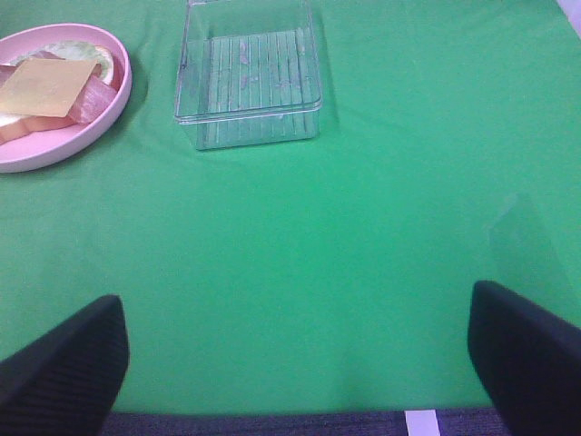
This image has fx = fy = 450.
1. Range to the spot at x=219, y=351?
325 mm.
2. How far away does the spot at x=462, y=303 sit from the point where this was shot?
328 mm.
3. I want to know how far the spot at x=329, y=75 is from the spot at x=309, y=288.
239 mm.
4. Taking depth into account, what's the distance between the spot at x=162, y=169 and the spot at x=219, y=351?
182 mm.
